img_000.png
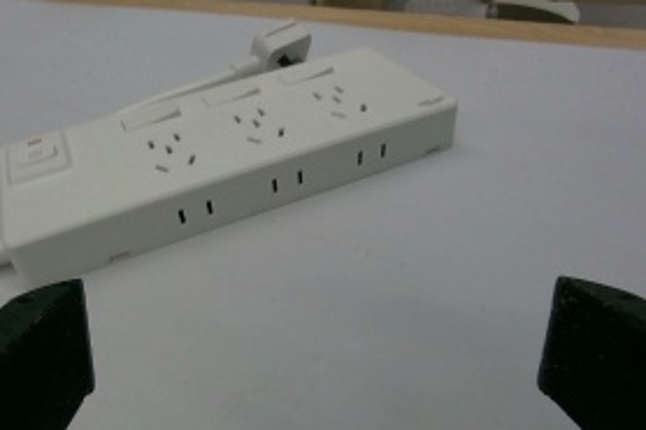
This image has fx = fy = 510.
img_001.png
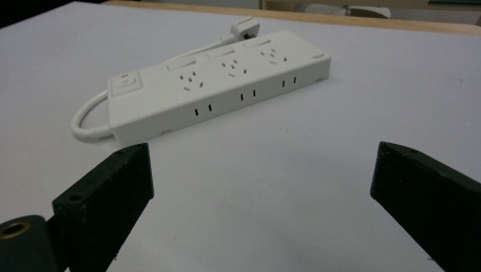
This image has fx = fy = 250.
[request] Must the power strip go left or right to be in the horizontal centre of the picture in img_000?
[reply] right
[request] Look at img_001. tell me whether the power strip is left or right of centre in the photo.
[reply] left
